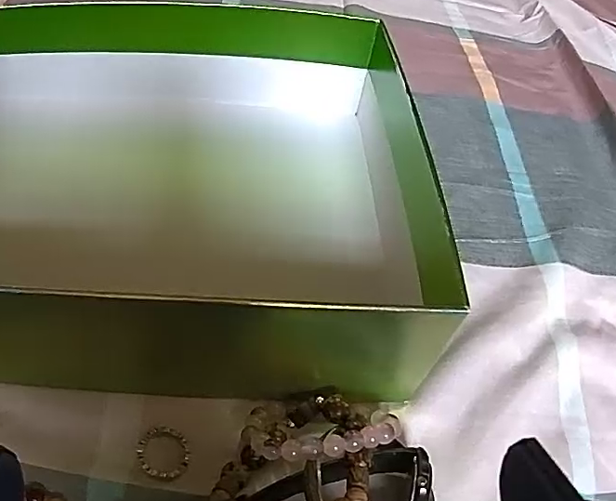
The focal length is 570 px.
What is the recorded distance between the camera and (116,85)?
336 millimetres

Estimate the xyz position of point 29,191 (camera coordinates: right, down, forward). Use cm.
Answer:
(-15.3, -3.4, 28.9)

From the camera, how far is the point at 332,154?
13.45 inches

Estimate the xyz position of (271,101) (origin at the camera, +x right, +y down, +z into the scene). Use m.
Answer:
(-0.022, -0.095, 0.357)

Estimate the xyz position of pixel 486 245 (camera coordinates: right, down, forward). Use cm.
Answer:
(10.1, -0.3, 31.5)

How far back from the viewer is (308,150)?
0.341m

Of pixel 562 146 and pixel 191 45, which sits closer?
pixel 191 45

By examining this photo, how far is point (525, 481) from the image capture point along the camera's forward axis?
9.6 cm

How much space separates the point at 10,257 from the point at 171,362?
0.390ft

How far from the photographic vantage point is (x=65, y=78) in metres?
0.328

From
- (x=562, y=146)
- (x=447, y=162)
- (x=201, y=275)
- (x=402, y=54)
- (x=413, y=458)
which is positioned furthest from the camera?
(x=402, y=54)

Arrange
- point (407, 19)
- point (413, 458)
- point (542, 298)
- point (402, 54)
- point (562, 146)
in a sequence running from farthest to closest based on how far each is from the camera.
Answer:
point (407, 19), point (402, 54), point (562, 146), point (542, 298), point (413, 458)

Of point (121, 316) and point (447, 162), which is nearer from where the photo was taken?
point (121, 316)

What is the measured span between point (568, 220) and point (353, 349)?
208mm

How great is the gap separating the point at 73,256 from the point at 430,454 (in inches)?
7.60

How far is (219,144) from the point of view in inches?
13.11

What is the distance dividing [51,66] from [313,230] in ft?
0.637

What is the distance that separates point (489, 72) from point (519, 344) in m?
0.259

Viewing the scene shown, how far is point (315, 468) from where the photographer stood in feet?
0.648

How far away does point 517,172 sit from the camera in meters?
0.363

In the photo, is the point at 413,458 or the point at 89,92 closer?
the point at 413,458

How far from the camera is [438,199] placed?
0.225 metres
